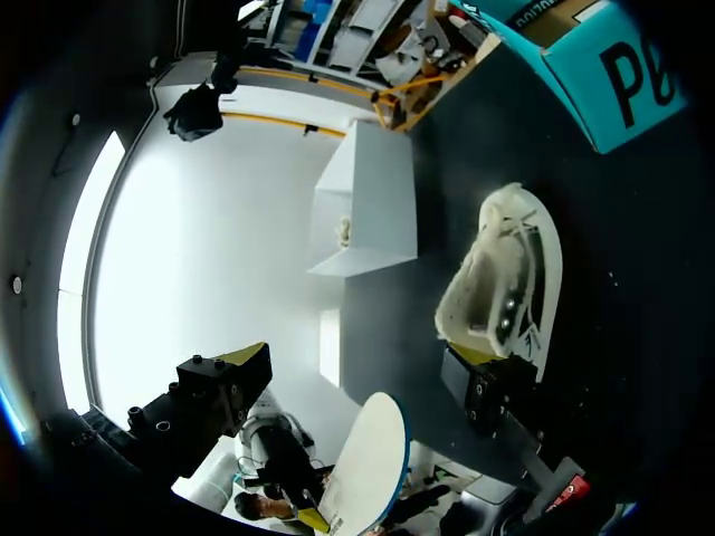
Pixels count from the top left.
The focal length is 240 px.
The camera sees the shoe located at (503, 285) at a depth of 18 cm.
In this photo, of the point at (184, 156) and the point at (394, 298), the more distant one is the point at (184, 156).
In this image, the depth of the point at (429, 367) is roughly 37 cm.
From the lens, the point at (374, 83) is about 176 cm away.
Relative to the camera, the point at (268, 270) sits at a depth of 150 cm.
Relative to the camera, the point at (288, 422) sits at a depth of 31 cm.
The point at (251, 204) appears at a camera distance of 153 cm.
